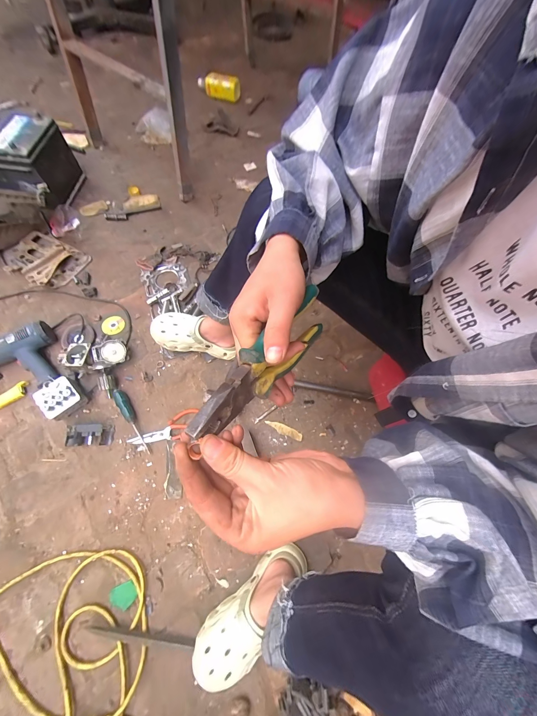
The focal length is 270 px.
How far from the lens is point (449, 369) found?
24.5 centimetres

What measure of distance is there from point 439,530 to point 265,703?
0.638 meters

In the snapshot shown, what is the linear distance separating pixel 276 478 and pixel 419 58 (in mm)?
339

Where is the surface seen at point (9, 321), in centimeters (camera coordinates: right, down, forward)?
(-73.3, -10.2, 75.5)

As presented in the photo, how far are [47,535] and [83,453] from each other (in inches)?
6.78

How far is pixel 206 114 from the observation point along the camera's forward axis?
118.2 cm

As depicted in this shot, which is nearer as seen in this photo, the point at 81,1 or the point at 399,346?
the point at 399,346

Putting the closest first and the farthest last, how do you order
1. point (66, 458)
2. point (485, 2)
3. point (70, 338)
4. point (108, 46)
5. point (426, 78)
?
point (485, 2) → point (426, 78) → point (66, 458) → point (70, 338) → point (108, 46)

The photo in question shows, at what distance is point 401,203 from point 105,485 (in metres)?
0.773

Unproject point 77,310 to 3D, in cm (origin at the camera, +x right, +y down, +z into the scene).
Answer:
(-55.2, -13.8, 77.0)

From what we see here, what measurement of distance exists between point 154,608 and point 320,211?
2.523 feet

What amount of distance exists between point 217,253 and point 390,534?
916 mm

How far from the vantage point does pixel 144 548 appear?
587mm

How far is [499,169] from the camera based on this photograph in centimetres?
16.5

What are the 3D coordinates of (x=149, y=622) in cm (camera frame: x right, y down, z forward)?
(-23.6, 52.8, 53.2)

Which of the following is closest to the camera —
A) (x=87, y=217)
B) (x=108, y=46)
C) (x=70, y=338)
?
(x=70, y=338)

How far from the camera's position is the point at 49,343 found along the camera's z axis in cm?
72.0

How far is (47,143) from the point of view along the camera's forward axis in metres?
0.755

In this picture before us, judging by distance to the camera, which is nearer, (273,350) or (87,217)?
(273,350)

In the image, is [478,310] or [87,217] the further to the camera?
[87,217]

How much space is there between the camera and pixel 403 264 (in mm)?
321

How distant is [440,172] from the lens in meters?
0.209

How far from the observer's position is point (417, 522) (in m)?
0.196
